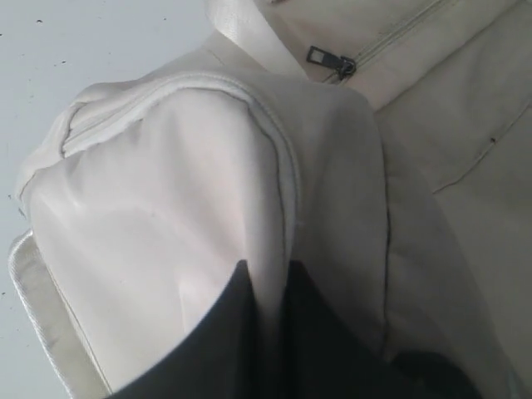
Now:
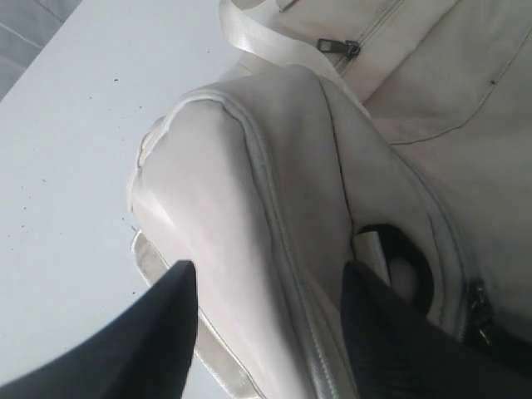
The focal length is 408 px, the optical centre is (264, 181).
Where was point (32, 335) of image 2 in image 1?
out of view
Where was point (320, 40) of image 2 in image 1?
[312, 48]
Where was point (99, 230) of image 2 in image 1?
out of view
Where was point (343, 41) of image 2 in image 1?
[338, 56]
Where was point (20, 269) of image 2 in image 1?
out of view
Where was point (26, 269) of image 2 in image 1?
out of view
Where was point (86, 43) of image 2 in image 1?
out of view
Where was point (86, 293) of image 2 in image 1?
out of view
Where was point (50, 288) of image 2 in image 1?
out of view
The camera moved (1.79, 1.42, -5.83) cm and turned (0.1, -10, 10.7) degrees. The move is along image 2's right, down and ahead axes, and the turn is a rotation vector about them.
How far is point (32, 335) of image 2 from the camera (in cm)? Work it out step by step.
Match in image 1: out of view, so can't triangulate
Depth ≈ 40.1 cm
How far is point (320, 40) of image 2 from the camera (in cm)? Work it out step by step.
Match in image 1: (312, 48)
Lens distortion: small
Without the rotation = (312, 48) rotated by (-0.1, 10, -10.7) degrees = (359, 31)
Parallax in x = 359 - 320 = 39 px
Pixels from centre = 359 - 264 = 95 px
Depth = (focal length * move right - pixels from centre * move ahead) / parallax = (408 * 1.79 - 95 * (-5.83)) / 39 = (730.32 - (-553.85)) / 39 = 1284.17 / 39 = 32.9 cm
